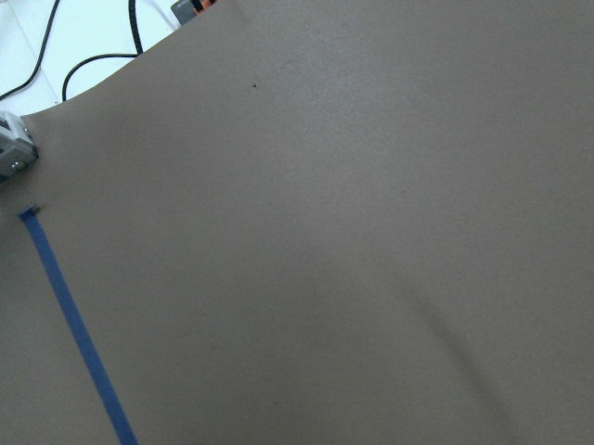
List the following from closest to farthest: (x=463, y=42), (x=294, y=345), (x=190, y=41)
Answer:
(x=294, y=345), (x=463, y=42), (x=190, y=41)

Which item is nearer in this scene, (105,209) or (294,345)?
(294,345)

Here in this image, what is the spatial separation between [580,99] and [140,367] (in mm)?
317

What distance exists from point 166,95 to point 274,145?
9.2cm

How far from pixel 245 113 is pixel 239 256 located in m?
0.100

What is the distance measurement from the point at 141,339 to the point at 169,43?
21.5 centimetres

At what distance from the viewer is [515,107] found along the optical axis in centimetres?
26.6

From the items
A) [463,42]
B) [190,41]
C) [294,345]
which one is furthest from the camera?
[190,41]

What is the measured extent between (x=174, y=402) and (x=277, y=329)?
77 millimetres

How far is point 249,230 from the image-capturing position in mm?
277

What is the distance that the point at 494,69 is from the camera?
0.898ft

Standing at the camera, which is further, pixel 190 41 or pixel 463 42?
pixel 190 41

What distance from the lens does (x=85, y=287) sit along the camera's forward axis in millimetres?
287

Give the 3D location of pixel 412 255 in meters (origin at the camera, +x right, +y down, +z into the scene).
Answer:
(0.068, 0.020, 0.256)

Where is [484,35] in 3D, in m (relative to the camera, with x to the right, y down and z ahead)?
(0.121, -0.121, 0.280)

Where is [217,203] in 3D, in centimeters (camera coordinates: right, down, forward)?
(-5.4, -1.2, 28.5)

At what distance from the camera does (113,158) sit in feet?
1.005

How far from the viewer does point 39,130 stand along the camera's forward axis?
0.311 meters

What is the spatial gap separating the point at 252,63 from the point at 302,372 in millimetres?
211

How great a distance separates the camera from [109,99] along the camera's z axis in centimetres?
31.9

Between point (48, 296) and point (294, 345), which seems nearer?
point (294, 345)

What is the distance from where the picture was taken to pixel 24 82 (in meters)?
0.472

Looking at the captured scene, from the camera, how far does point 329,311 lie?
25.6cm
